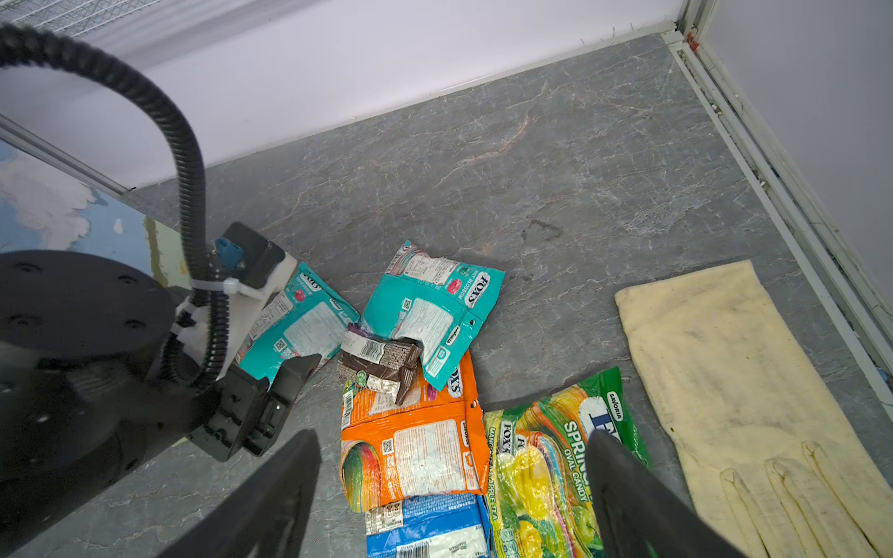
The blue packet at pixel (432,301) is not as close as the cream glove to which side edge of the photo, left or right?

right

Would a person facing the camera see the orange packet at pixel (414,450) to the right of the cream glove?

yes

